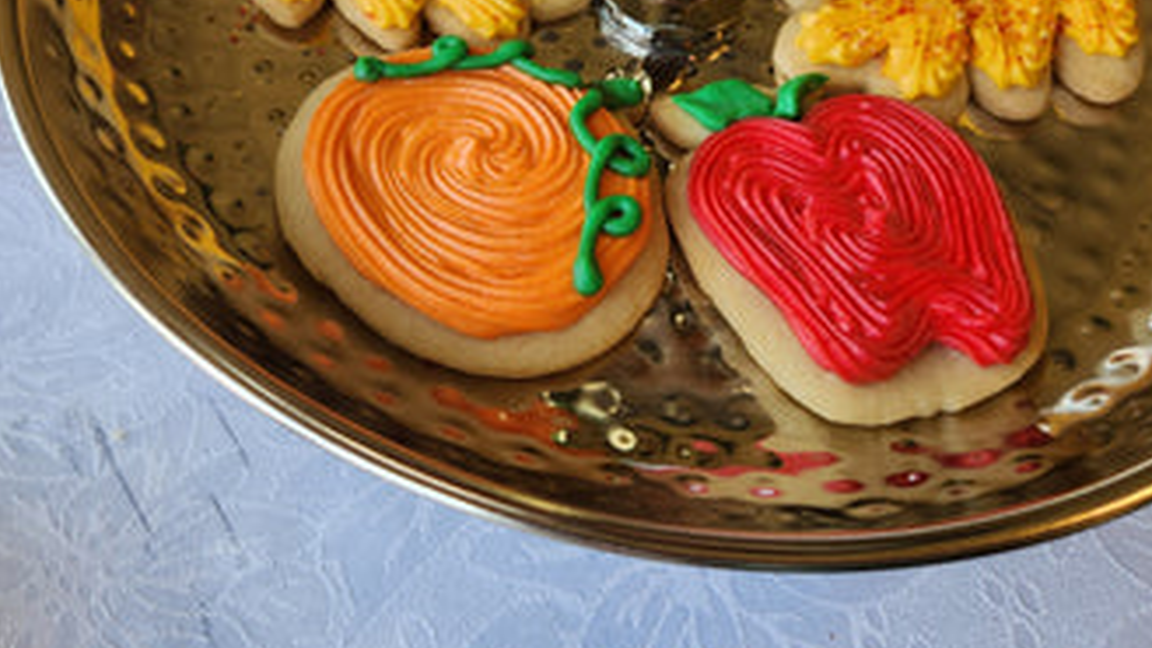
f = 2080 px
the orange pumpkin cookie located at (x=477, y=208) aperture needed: 8.1 cm
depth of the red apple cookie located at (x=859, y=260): 41.8 cm
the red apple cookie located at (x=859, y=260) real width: 7.9 cm
